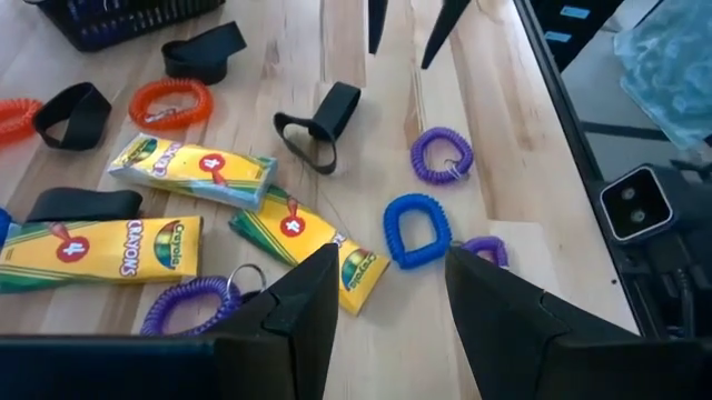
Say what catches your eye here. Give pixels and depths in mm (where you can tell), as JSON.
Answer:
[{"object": "yellow cardboard crayon packets", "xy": [190, 170], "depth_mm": 217}, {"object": "orange coiled band", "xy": [169, 105]}]

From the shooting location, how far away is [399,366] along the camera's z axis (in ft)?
0.676

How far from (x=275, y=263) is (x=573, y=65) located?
2.242m

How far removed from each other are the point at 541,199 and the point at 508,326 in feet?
0.804

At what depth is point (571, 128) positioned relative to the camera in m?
0.334

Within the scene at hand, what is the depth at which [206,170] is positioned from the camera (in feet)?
0.712

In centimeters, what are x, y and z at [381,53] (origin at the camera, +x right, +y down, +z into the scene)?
(2.1, -14.0, 33.9)

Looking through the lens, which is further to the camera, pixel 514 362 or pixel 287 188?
pixel 287 188

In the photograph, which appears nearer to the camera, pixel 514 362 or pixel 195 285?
pixel 514 362

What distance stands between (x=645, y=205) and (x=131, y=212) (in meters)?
0.332

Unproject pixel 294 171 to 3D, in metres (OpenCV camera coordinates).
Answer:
(-0.046, -0.022, 0.259)

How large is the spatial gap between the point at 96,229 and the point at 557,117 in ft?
1.231

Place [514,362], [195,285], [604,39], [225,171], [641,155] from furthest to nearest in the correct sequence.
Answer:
[604,39] → [641,155] → [225,171] → [195,285] → [514,362]

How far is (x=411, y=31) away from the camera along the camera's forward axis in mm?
364

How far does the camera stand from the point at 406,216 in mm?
256

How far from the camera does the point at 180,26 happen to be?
312mm

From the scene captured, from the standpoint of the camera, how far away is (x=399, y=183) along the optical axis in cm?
26.8

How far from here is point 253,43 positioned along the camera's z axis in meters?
0.316
